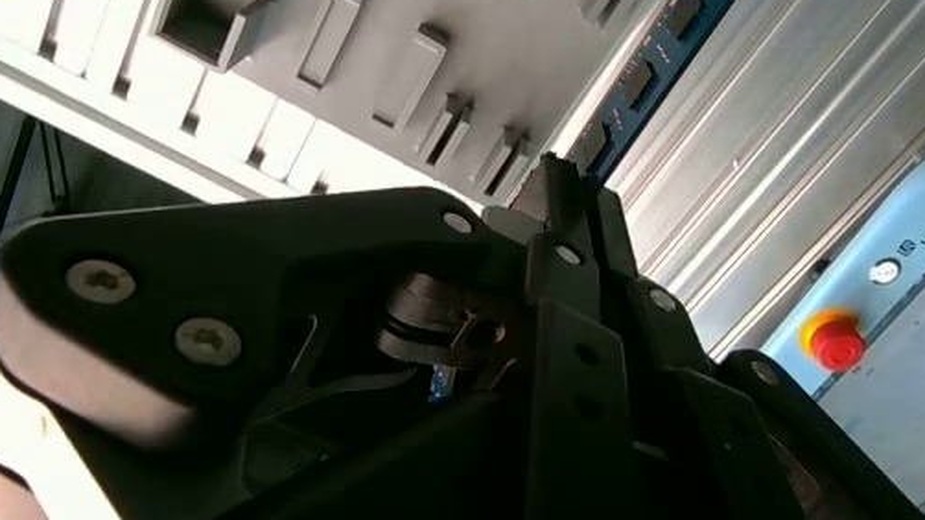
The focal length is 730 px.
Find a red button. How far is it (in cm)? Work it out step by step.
Pixel: (839, 347)
Edges: (816, 357), (859, 336)
Apparent size = √((859 - 816)² + (357 - 336)²) = 48 px
Physical size ≈ 2.6 cm
Depth = focal length · physical size / apparent size = 730 · 2.6 / 48 = 39.5 cm
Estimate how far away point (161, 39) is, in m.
0.342
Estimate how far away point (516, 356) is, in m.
0.102
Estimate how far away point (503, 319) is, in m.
0.114
